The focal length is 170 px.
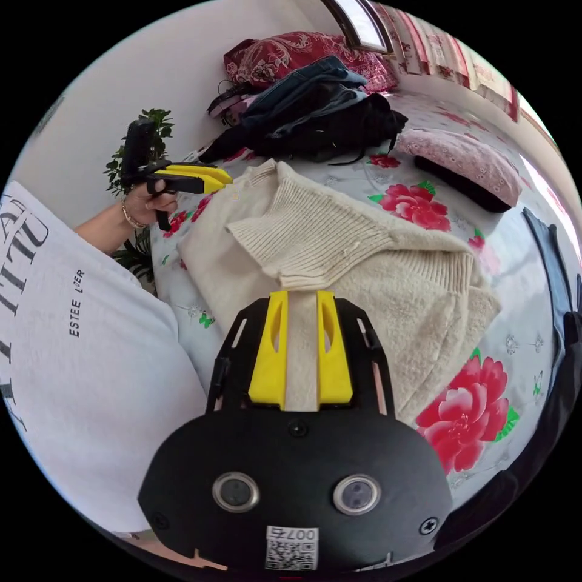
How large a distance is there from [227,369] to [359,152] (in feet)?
1.668

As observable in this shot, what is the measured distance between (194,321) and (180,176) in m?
0.247

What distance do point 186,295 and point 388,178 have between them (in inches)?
19.40

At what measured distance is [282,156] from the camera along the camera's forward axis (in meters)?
0.387

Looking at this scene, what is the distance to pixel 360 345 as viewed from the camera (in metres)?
0.076

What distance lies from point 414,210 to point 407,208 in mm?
15

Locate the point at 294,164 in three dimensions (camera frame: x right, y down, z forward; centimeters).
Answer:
(0.8, -35.0, 36.7)

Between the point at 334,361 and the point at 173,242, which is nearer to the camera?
the point at 334,361

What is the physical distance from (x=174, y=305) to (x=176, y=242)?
0.246 metres

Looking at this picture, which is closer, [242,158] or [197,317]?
[197,317]

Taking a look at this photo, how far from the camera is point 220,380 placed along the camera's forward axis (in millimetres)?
64

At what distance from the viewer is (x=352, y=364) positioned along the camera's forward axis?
0.069 m

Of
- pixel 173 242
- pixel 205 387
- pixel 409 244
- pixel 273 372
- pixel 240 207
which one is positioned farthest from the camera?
pixel 173 242

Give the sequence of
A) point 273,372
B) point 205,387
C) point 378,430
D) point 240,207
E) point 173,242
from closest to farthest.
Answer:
point 378,430 < point 273,372 < point 205,387 < point 240,207 < point 173,242

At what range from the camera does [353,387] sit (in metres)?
0.061

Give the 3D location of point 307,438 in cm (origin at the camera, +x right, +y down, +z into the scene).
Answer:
(0.5, 4.3, 4.1)

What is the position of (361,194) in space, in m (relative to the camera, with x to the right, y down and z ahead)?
(0.131, -0.194, 0.269)

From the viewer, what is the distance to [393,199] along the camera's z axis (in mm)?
246

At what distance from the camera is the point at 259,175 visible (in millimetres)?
321

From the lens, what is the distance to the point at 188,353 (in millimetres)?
273

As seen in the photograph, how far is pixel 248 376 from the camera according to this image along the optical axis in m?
0.066

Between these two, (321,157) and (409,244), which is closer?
(409,244)

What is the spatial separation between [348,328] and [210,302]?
0.852 feet
